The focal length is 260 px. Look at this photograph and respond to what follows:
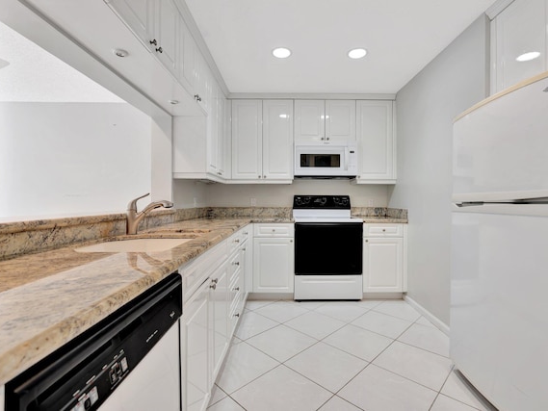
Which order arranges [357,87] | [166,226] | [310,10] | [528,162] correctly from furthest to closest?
[357,87] → [166,226] → [310,10] → [528,162]

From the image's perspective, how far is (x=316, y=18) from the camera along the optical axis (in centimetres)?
182

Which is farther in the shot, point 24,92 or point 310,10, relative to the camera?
point 24,92

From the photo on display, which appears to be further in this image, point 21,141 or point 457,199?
point 21,141

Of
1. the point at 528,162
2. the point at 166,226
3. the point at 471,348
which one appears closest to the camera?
the point at 528,162

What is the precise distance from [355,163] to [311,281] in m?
1.46

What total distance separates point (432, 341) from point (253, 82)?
9.68 feet

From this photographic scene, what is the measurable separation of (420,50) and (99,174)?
3.07m

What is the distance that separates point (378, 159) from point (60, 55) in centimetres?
293

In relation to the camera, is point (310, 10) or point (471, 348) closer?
point (471, 348)

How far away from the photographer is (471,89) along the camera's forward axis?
1.81 meters

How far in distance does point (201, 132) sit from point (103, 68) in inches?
37.3

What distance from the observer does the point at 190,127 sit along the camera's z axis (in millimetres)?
2355

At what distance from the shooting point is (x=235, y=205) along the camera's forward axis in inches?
137

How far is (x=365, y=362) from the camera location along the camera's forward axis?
67.6 inches

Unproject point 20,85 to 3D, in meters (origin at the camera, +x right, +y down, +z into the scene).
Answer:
(-2.18, -1.04, 2.35)

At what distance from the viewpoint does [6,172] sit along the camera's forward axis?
7.71 ft

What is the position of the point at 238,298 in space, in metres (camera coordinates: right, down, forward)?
(-0.30, 0.79, 2.22)

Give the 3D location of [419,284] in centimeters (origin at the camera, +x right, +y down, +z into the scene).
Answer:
(145, 78, 251)

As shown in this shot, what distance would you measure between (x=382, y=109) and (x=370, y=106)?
0.52 feet

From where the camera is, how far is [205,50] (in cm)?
219

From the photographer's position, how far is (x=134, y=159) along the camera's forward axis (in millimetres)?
2450

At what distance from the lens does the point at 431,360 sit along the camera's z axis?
1.72 m
